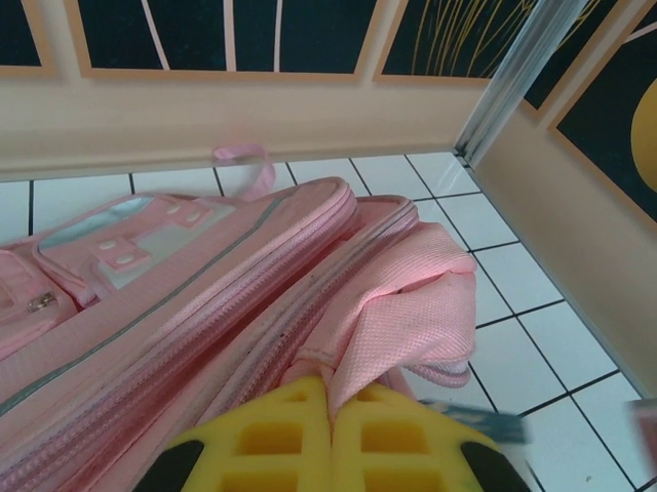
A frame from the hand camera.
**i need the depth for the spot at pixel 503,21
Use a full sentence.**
Measured from the camera, the spot at pixel 503,21 is 22.1 inches away.

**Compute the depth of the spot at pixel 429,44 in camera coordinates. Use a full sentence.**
The estimated depth of the spot at pixel 429,44 from the camera is 21.5 inches.

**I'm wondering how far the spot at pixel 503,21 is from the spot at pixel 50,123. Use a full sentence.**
Measured point to point, the spot at pixel 50,123 and the spot at pixel 503,21 are 23.2 inches apart.

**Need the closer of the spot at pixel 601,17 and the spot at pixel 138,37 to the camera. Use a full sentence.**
Between the spot at pixel 601,17 and the spot at pixel 138,37, the one closer to the camera is the spot at pixel 138,37.

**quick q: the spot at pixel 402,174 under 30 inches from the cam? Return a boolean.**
true

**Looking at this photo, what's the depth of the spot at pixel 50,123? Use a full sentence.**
The range from the camera to the spot at pixel 50,123 is 17.3 inches.

